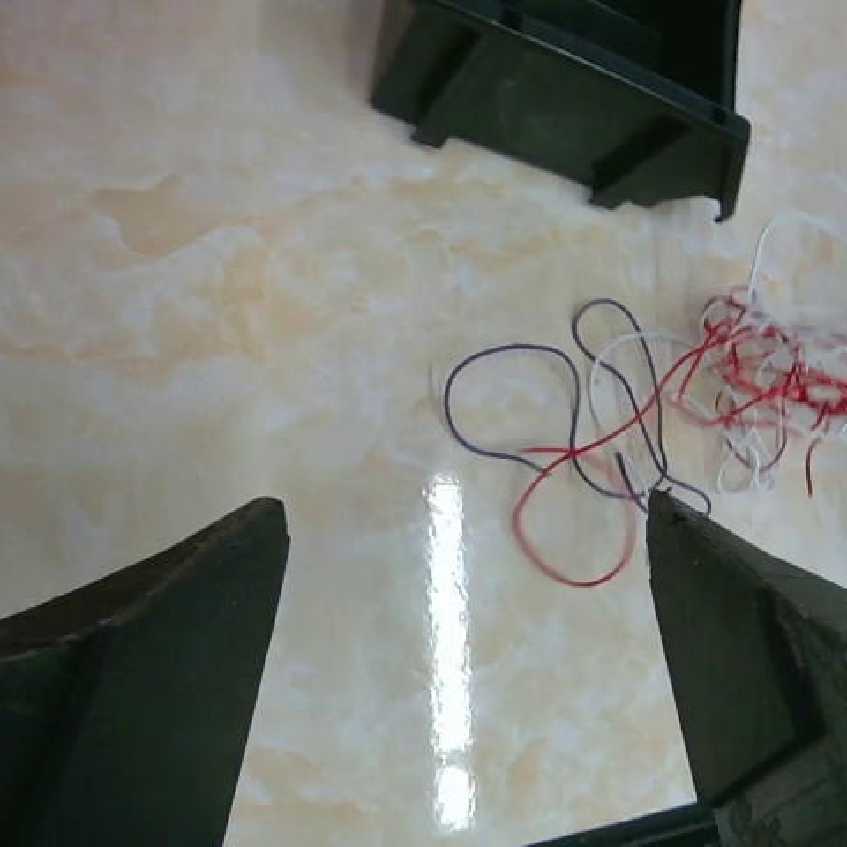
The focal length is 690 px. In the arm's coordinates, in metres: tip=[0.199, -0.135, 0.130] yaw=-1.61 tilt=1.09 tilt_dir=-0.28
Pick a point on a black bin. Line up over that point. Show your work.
Black bin: at (609, 96)
Where the gripper would land: (330, 524)
Offset right in the image ≈ 0.078 m
Offset up in the image ≈ 0.152 m
Image right, in the arm's axes = (cos(yaw), sin(yaw)) = (cos(-1.61), sin(-1.61)) = (-0.039, -0.999)
Image up, in the arm's axes = (-sin(yaw), cos(yaw)) = (0.999, -0.039)
Move = offset right * image right + offset up * image up = 0.078 * (-0.039, -0.999) + 0.152 * (0.999, -0.039) = (0.149, -0.084) m
Goal = tip + move = (0.199, -0.135) + (0.149, -0.084) = (0.348, -0.219) m
Length of the move = sqrt(0.149^2 + (-0.084)^2) = 0.171 m
Lined up to begin with (within 0.02 m)? 0.171 >= 0.02, so no
